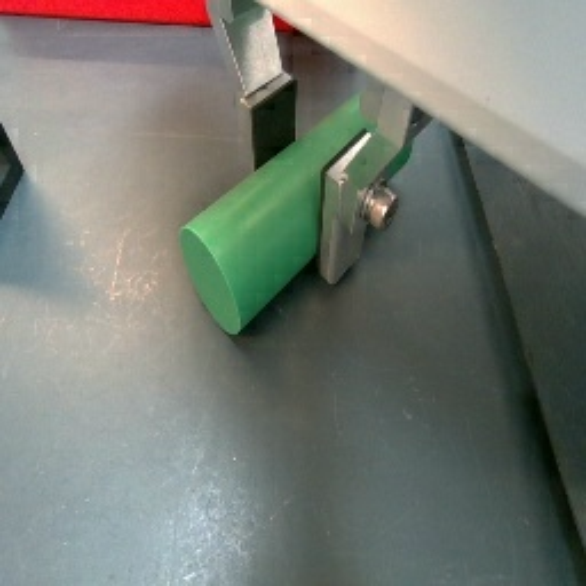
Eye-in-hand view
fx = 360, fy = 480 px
How far off is the point at (344, 470) from whoever took this picture?
A. 20.5 cm
B. 37.6 cm
C. 11.2 cm
Answer: C. 11.2 cm
what depth is the point at (385, 365) at
A. 3.3 cm
B. 12.9 cm
C. 5.2 cm
D. 8.2 cm
Answer: B. 12.9 cm
How far is the point at (209, 236) from where the picture was taken?
A. 24.3 cm
B. 11.7 cm
C. 2.7 cm
D. 5.6 cm
Answer: B. 11.7 cm
From the camera, how far is the point at (17, 202)?
A. 22.2 cm
B. 15.2 cm
C. 32.4 cm
D. 47.2 cm
Answer: B. 15.2 cm
